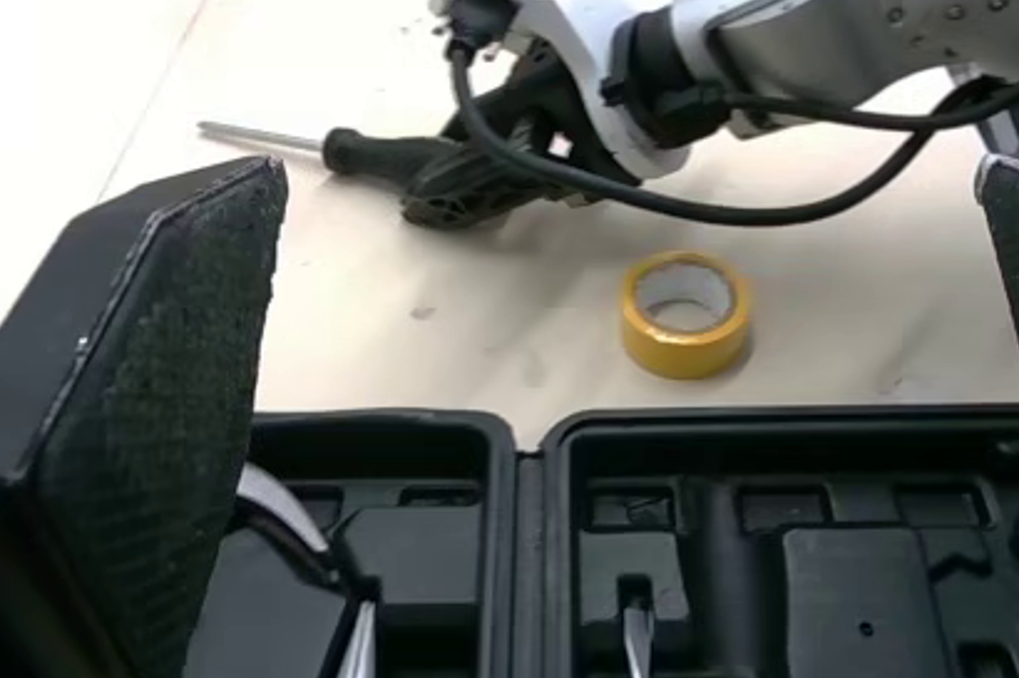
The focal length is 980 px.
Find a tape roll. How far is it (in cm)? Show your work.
Location: (692, 348)
Endpoints: (622, 315), (749, 315)
Apparent size = 749 - 622 = 127 px
Actual size ≈ 4.6 cm
Depth = focal length * actual size / apparent size = 980 * 4.6 / 127 = 35.5 cm
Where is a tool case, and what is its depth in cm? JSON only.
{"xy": [41, 589], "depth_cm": 5.9}
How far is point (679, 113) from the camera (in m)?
0.326
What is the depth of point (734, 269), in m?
0.370
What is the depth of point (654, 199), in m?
0.329
